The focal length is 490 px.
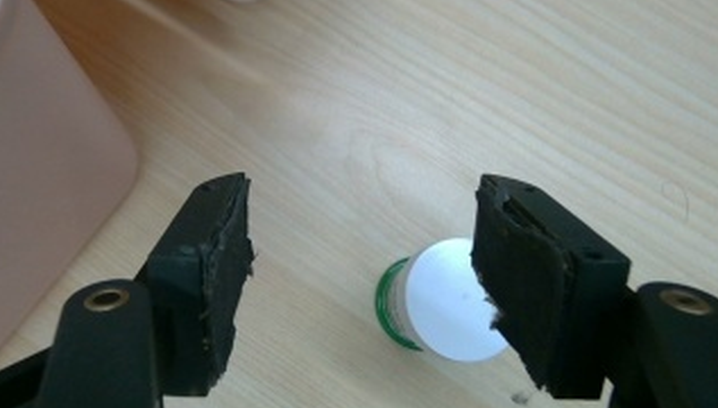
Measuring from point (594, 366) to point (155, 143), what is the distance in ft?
0.63

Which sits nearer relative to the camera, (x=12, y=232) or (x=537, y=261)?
(x=537, y=261)

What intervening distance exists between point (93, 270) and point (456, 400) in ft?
0.52

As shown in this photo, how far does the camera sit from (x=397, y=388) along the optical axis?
20.7 centimetres

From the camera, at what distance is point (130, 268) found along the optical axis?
7.90 inches

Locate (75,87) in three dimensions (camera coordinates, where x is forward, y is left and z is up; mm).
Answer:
(133, 81, 33)

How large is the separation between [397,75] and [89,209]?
15.0cm

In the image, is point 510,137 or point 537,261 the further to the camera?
point 510,137

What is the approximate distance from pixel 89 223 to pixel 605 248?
0.589 ft

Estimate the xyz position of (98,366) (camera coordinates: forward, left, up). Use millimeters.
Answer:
(54, 29, -18)

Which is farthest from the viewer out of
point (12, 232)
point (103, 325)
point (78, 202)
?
point (78, 202)

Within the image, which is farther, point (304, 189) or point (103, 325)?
point (304, 189)

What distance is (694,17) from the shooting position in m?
0.28

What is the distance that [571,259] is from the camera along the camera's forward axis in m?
0.07

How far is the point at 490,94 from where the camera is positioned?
24.6cm

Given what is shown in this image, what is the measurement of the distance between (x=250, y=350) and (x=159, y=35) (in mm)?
152

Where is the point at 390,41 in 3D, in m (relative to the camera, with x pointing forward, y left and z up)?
(0.244, -0.016, 0.081)

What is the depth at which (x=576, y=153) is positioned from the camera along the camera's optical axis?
24.5 cm

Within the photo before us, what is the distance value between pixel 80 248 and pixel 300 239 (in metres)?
0.09

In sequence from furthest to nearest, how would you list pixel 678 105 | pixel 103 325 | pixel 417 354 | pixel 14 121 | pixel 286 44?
pixel 678 105
pixel 286 44
pixel 417 354
pixel 14 121
pixel 103 325

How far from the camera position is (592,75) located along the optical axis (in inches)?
10.11

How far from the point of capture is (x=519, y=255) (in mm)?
87

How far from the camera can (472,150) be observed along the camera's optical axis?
237 mm
